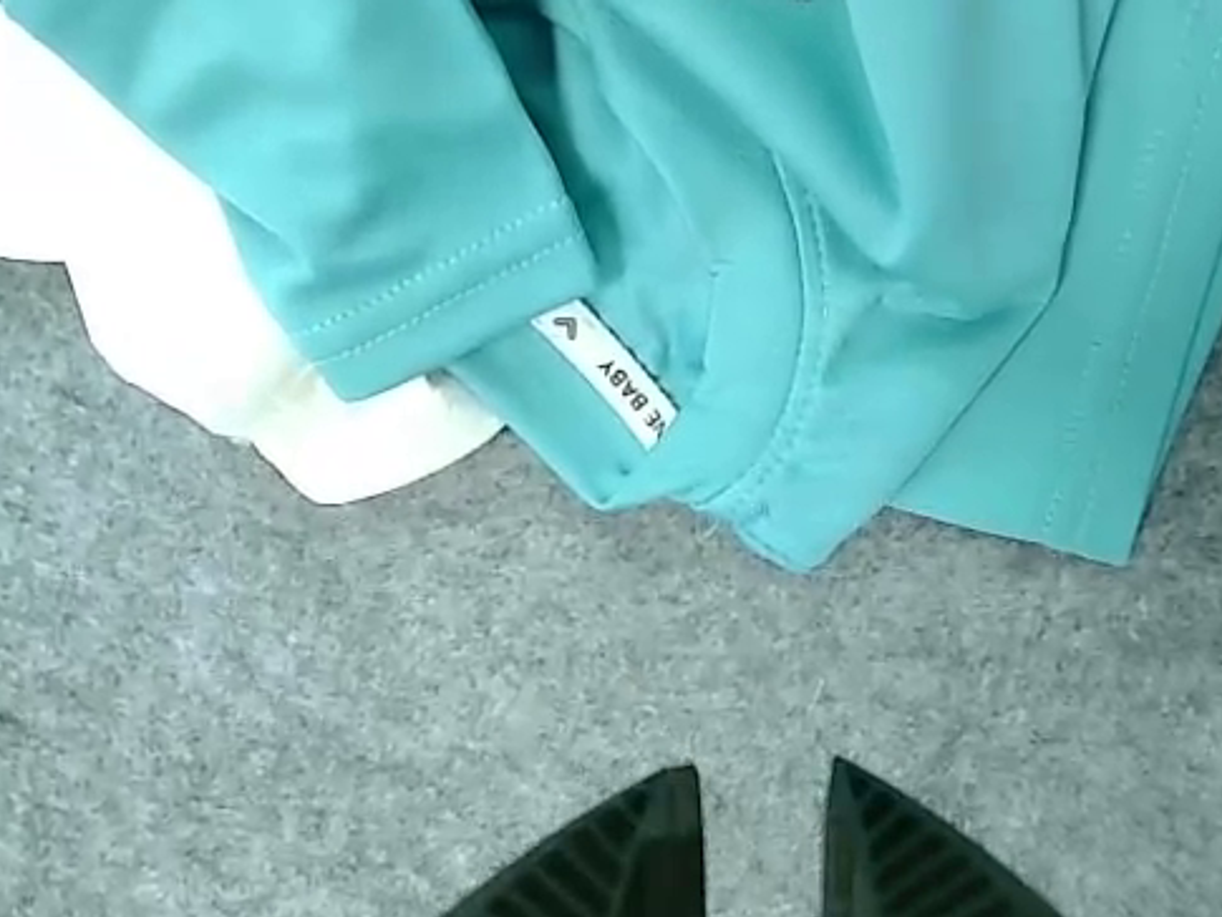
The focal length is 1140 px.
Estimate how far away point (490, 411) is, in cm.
23.2
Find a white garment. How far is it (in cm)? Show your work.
Location: (346, 444)
Edge pixels: (109, 365), (226, 224)
Size in pixels = √((226 - 109)² + (365 - 224)²) = 183 px
Physical size ≈ 3.5 cm
Depth = focal length × physical size / size in pixels = 1140 × 3.5 / 183 = 21.8 cm
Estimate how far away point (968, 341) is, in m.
0.217
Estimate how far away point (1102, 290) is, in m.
0.216
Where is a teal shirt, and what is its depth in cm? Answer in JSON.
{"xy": [923, 227], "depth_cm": 19.5}
